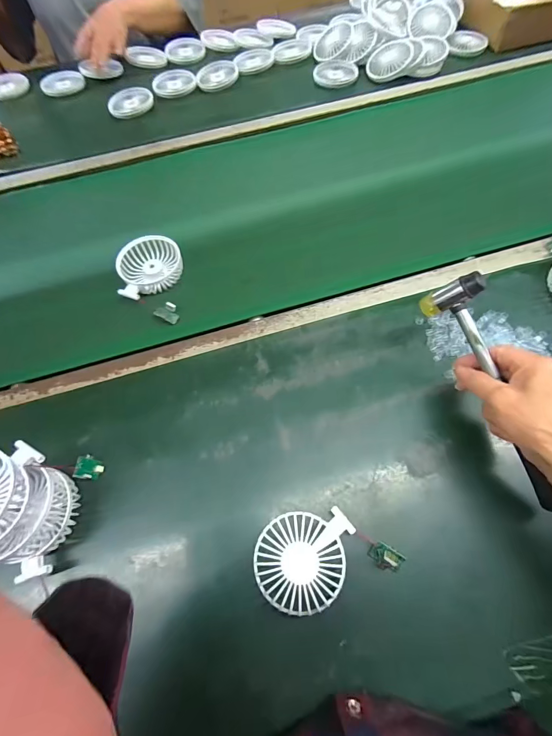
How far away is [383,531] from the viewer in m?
0.359

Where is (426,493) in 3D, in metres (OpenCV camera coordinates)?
(0.159, 0.133, 0.372)

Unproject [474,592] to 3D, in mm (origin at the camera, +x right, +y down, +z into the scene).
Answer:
(187, 211, 332)

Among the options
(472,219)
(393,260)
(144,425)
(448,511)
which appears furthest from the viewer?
(393,260)

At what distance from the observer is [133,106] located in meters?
0.689

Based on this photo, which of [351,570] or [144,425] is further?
[144,425]

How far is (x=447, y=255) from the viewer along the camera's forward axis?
2.356ft

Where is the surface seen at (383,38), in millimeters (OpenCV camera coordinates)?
(213, -650, 695)

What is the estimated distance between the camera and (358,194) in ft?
2.512

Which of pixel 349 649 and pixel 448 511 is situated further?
pixel 448 511

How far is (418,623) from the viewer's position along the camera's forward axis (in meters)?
0.325

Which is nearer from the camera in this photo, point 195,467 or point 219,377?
point 195,467

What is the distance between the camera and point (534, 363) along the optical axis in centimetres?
30.9

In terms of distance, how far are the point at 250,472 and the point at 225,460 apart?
0.101 feet

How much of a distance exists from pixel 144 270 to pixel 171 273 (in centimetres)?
3.9

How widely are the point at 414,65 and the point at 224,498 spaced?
834 millimetres

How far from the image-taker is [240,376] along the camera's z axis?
437 millimetres

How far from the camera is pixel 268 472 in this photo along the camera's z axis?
389 millimetres

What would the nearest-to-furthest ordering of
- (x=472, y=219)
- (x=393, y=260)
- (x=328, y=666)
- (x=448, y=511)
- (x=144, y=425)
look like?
(x=328, y=666) → (x=448, y=511) → (x=144, y=425) → (x=472, y=219) → (x=393, y=260)

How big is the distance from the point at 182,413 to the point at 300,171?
24.11 inches

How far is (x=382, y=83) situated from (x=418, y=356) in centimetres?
59.7

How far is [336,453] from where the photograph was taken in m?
0.394

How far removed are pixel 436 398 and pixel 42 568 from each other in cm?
44.4
